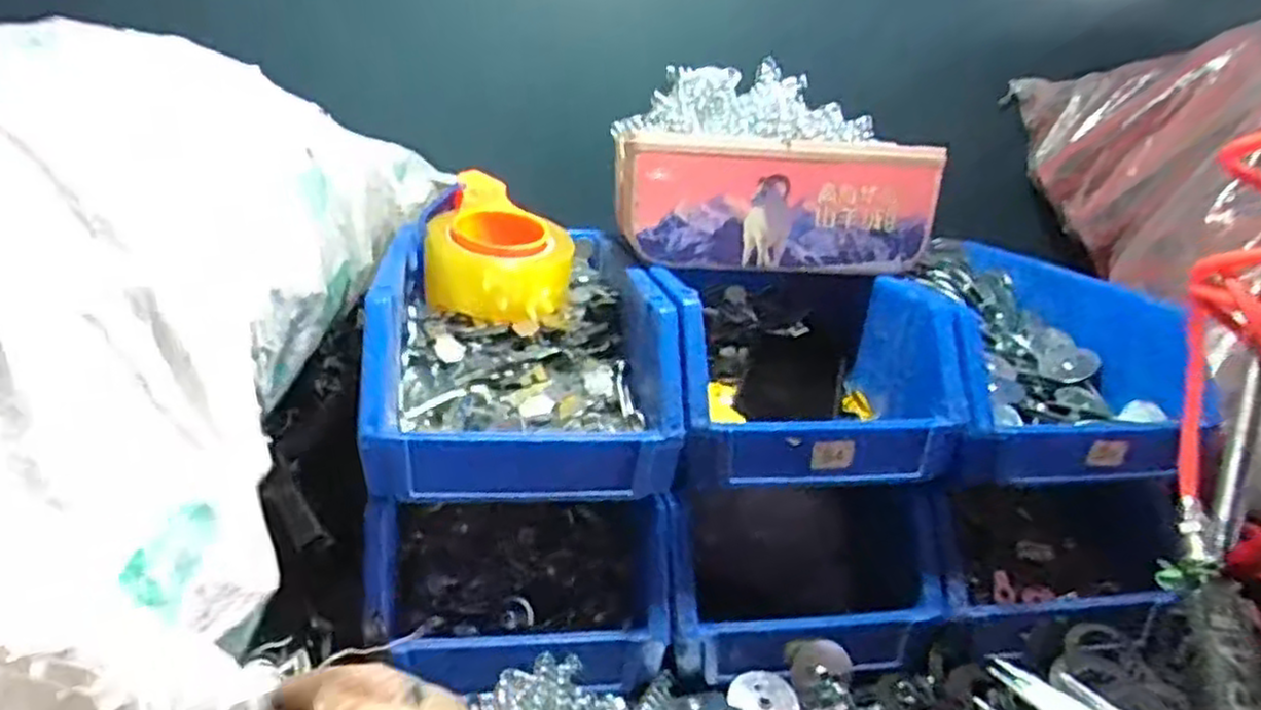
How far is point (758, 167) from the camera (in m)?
0.586
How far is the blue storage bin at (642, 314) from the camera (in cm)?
61.2
